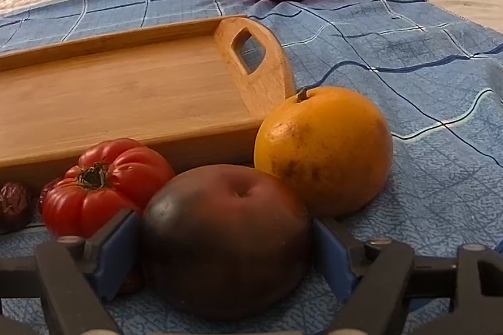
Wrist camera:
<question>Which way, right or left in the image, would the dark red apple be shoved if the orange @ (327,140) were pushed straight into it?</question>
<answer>left</answer>
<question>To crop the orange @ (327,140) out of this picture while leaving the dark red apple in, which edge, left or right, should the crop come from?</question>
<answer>right</answer>
